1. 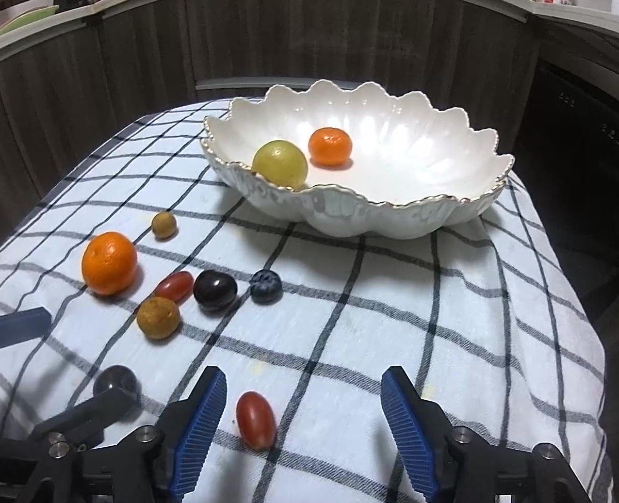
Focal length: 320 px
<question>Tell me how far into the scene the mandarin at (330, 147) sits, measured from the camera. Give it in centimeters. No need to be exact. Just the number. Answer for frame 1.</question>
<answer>30</answer>
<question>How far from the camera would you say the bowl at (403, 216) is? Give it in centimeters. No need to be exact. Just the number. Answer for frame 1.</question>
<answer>19</answer>
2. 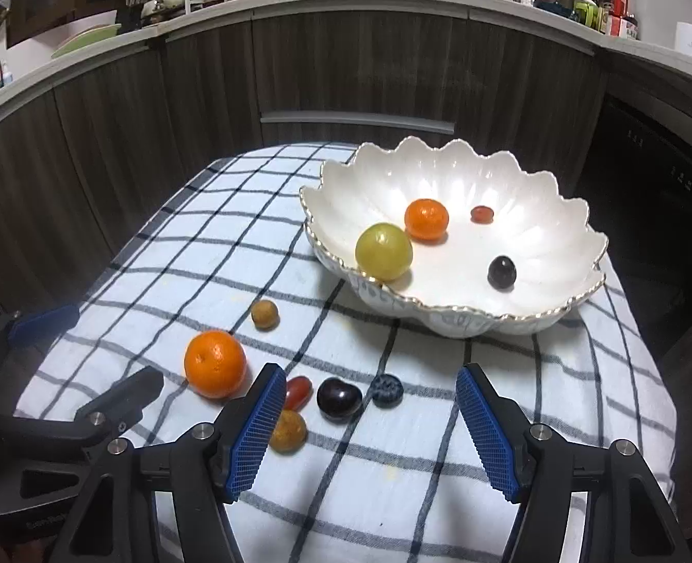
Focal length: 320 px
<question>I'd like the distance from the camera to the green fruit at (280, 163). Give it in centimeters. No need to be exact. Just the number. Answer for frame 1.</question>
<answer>25</answer>
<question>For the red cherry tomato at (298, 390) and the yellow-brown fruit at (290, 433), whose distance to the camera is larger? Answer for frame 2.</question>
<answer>red cherry tomato</answer>
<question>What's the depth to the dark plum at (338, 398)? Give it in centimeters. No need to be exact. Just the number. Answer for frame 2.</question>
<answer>19</answer>
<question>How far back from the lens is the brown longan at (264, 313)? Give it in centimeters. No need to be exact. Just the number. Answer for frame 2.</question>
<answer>24</answer>
